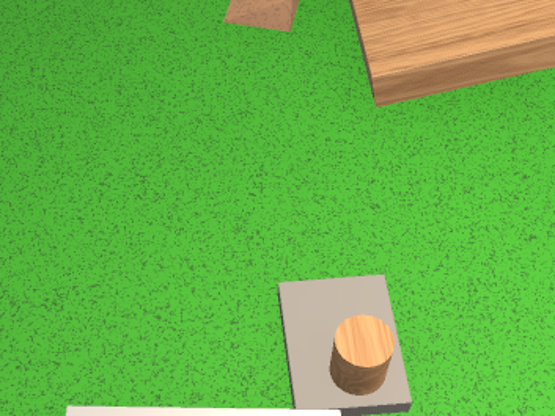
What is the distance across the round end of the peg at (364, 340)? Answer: 3.1 cm.
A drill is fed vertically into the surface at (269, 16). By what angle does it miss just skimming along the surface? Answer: 1 deg.
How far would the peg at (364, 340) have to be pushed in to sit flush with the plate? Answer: 3.3 cm.
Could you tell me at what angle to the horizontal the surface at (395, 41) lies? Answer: 12 deg.
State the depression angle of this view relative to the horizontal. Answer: 52 deg.
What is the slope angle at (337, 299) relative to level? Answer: 0 deg.
